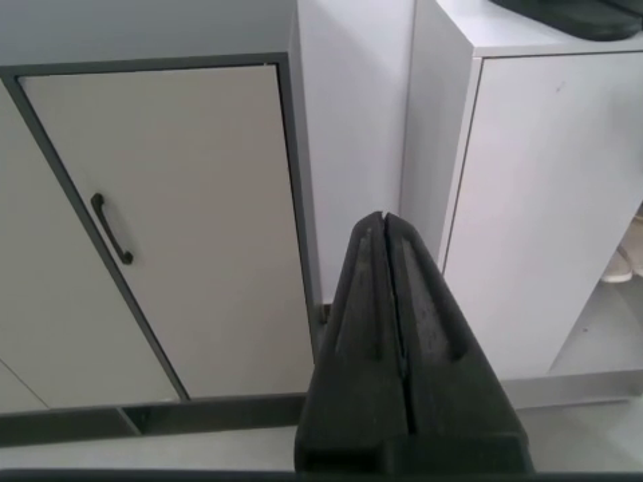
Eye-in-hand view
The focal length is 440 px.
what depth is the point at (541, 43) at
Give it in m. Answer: 0.375
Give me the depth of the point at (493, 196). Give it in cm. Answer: 48.3
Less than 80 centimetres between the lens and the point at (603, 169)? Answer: Yes.
